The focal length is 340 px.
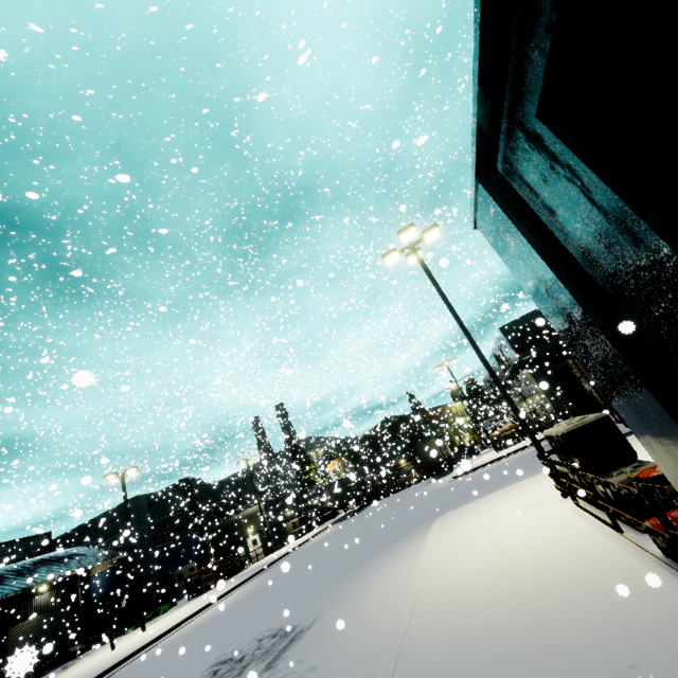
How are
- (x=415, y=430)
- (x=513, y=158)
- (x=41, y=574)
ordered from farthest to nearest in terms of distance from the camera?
1. (x=415, y=430)
2. (x=41, y=574)
3. (x=513, y=158)

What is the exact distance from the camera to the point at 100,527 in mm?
33219

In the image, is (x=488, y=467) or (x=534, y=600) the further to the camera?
(x=488, y=467)

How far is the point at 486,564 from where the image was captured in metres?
7.35

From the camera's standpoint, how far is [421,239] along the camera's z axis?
13.5 m

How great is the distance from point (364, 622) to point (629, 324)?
28.8 feet

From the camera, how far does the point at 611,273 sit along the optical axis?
284cm

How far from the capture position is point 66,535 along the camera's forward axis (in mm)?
35156

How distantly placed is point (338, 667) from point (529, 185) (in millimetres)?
8547

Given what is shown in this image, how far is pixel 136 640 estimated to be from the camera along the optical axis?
18953 millimetres

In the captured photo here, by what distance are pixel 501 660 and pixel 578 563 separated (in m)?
2.49

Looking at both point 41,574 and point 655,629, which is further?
point 41,574

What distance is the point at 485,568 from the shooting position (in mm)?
7145

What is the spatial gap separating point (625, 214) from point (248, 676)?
322 inches

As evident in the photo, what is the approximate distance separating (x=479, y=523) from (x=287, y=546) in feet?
102

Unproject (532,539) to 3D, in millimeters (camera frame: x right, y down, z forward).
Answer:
(4302, 4467, 7543)

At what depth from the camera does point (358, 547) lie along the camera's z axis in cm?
1806

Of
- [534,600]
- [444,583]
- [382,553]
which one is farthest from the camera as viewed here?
[382,553]

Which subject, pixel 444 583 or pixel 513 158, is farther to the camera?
pixel 444 583

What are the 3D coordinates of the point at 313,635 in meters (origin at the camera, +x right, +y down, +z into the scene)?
(-0.66, 7.57, 8.66)

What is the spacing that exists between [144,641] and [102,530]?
21663mm

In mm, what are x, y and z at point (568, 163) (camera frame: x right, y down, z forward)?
(1788, -1367, 2643)

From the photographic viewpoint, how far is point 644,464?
20.2 feet
